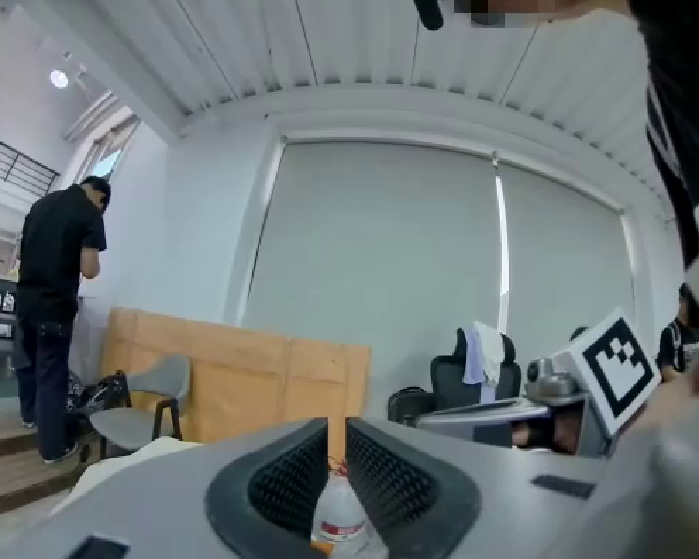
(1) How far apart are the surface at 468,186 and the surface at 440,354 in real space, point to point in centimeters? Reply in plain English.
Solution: From the surface at 468,186 to the surface at 440,354 it is 126 cm.
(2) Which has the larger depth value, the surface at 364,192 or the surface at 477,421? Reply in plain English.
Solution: Checking the surface at 364,192 against the surface at 477,421, the farther from the camera turns out to be the surface at 364,192.
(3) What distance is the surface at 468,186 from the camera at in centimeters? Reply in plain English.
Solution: Along the camera's viewing axis, the surface at 468,186 is 150 cm out.
